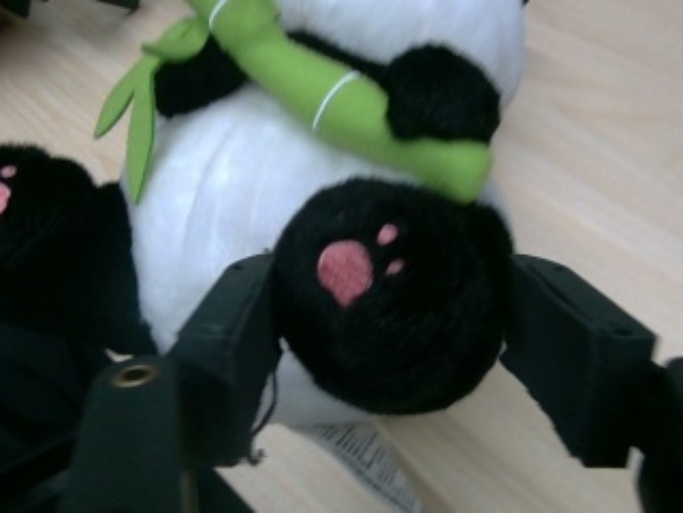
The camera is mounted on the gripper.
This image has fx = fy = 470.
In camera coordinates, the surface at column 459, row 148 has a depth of 12 cm.
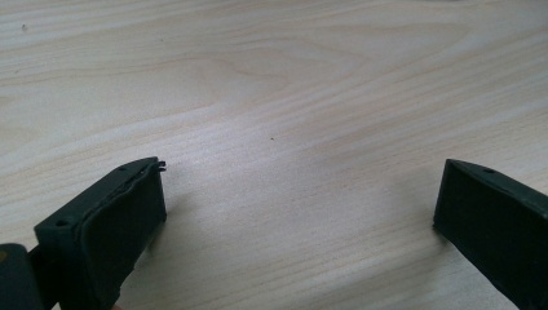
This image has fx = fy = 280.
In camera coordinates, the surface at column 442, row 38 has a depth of 14 cm.
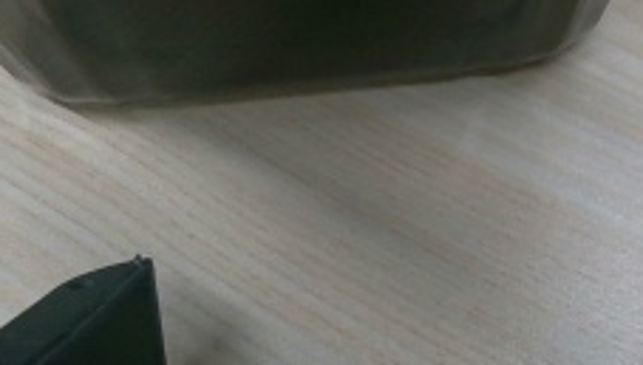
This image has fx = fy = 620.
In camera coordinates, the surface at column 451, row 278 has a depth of 10 cm.
